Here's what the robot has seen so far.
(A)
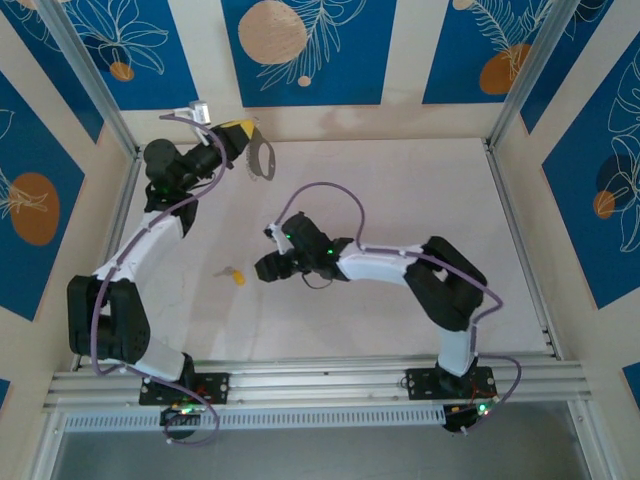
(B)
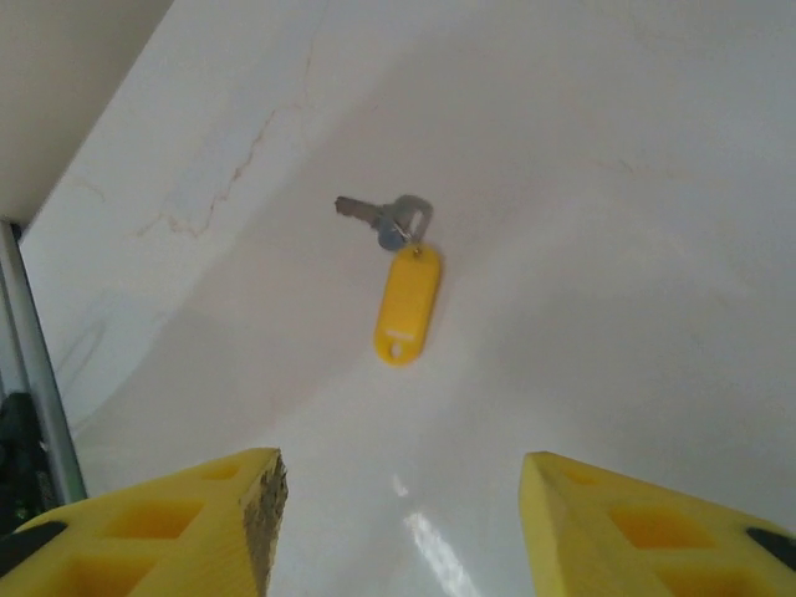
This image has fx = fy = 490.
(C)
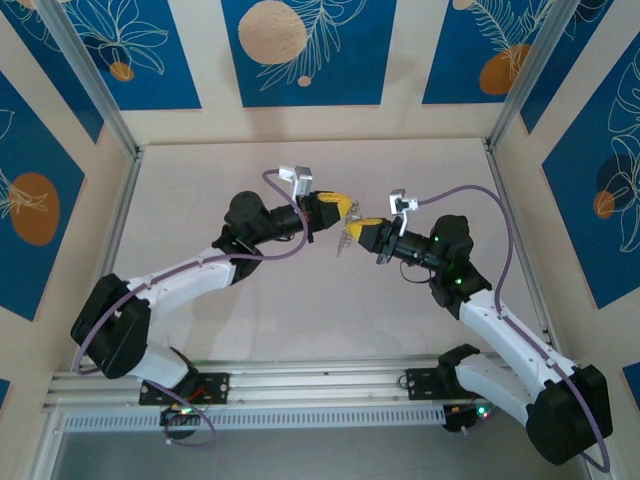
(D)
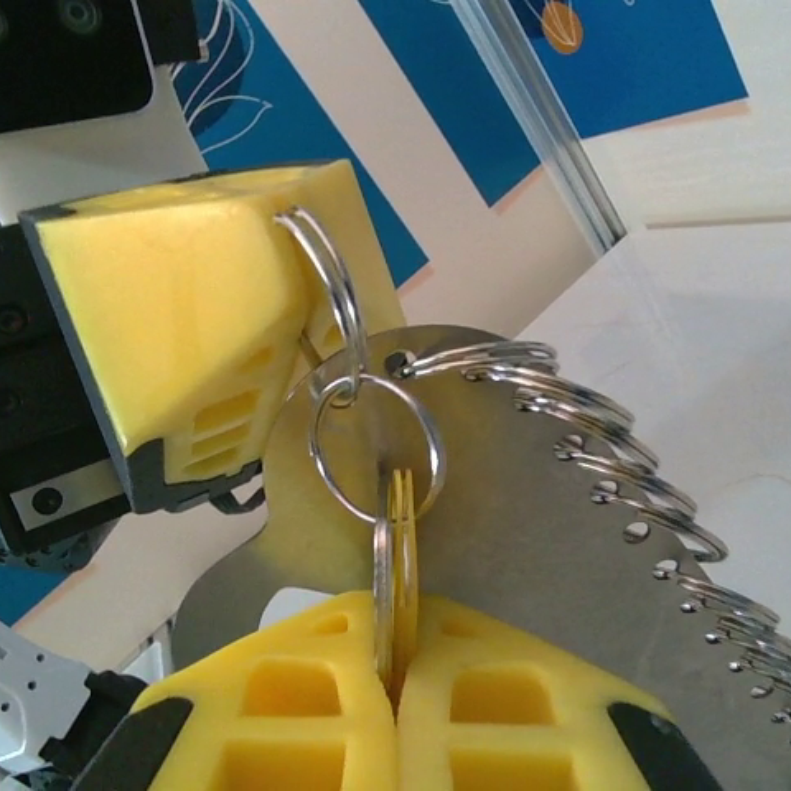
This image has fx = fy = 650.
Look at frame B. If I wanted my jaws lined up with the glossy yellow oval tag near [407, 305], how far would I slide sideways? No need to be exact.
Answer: It comes to 2 mm right.
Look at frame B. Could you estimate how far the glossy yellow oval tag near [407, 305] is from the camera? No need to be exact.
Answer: It's 191 mm away.
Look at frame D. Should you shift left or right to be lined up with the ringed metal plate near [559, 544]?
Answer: The answer is right.
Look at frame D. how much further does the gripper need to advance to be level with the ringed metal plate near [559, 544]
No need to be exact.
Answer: Approximately 5 mm.
